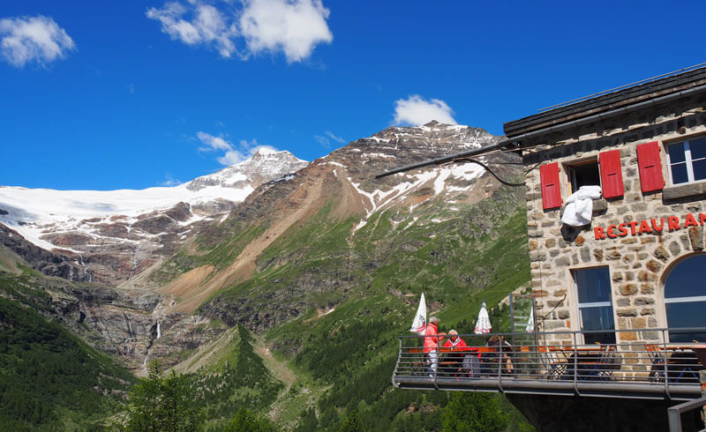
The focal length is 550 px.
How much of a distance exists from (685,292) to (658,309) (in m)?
0.82

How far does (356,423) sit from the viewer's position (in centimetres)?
7531

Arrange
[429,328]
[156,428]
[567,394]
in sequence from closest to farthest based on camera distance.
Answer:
[567,394] < [429,328] < [156,428]

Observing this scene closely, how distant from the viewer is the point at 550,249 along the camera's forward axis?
1714 cm

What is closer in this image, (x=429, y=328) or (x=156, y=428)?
(x=429, y=328)

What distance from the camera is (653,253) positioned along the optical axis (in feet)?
50.1

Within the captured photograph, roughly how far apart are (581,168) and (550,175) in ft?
3.31

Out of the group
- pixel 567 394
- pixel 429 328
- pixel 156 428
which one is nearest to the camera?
pixel 567 394

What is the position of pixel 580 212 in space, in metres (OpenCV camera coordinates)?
(6.80, -0.09, 16.56)

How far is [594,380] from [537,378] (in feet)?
4.68

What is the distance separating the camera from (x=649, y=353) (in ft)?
46.3

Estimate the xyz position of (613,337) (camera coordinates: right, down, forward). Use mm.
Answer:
(7333, 3412, 15570)

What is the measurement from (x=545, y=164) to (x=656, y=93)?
3.66 meters

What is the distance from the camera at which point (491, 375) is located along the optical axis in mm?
15141

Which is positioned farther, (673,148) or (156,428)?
(156,428)

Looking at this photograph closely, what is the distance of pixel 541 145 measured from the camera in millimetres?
17906

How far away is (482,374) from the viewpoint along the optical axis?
50.8 feet

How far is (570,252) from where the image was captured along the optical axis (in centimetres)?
1670

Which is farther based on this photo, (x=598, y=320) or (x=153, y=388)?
(x=153, y=388)

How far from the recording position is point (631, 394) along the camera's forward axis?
42.7ft

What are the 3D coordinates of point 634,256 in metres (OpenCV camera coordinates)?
(7.91, 1.13, 15.58)

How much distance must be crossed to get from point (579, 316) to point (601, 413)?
2.75m

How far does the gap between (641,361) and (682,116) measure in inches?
268
